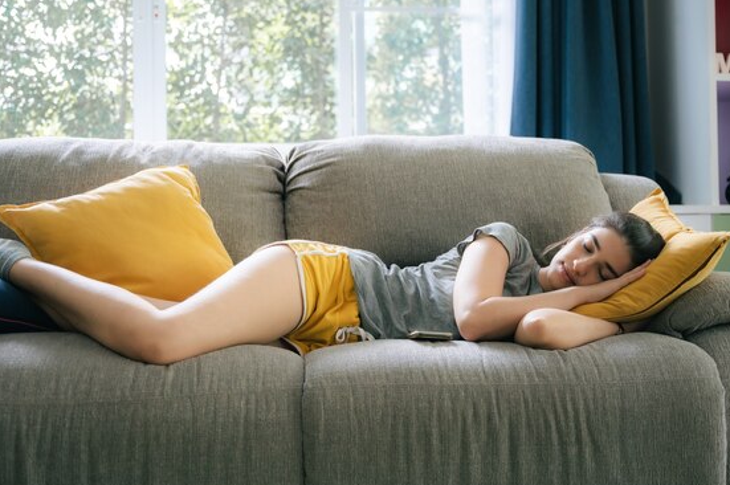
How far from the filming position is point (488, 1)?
3.37m

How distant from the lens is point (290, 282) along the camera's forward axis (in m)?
1.83

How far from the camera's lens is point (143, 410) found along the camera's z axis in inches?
57.7

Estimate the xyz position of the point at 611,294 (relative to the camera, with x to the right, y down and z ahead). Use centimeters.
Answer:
(53, 11, 187)

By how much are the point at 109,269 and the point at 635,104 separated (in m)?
2.29

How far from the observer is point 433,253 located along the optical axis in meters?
2.21

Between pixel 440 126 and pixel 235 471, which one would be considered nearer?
pixel 235 471

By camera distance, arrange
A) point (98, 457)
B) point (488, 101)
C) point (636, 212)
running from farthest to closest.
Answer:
point (488, 101), point (636, 212), point (98, 457)

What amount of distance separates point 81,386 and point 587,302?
3.44ft

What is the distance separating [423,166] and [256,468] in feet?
3.46

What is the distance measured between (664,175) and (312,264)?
82.8 inches

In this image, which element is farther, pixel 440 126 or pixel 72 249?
pixel 440 126

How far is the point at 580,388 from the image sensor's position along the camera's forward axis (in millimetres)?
1551

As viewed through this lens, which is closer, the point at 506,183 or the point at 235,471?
the point at 235,471

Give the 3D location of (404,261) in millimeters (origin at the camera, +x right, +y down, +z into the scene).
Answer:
(102, 49, 2220)

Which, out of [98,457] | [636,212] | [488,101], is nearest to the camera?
[98,457]

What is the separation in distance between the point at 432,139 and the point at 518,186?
284 mm

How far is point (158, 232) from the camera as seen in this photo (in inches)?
77.4

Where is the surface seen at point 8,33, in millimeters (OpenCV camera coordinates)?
(-1333, -781, 3216)

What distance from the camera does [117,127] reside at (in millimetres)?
3317

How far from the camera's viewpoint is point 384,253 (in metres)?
2.21

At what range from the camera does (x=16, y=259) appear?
5.84 feet

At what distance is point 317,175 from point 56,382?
100cm
